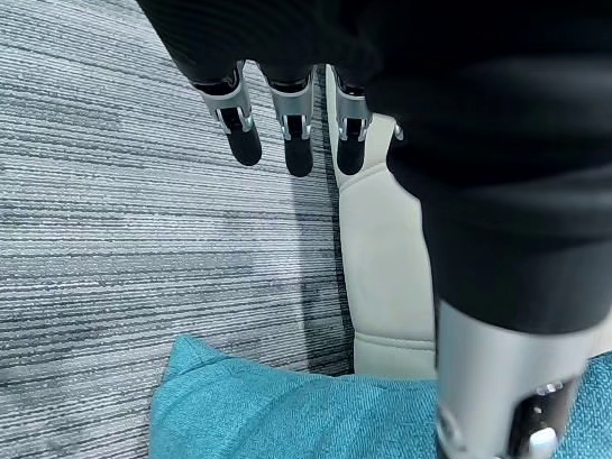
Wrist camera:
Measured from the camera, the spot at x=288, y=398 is 9.7 in away.
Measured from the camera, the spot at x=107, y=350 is 13.2 in away.
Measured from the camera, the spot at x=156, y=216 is 15.6 in away.
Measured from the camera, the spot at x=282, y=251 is 18.9 in away.
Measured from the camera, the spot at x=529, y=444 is 2.5 in away.
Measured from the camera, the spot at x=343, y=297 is 20.7 in away.
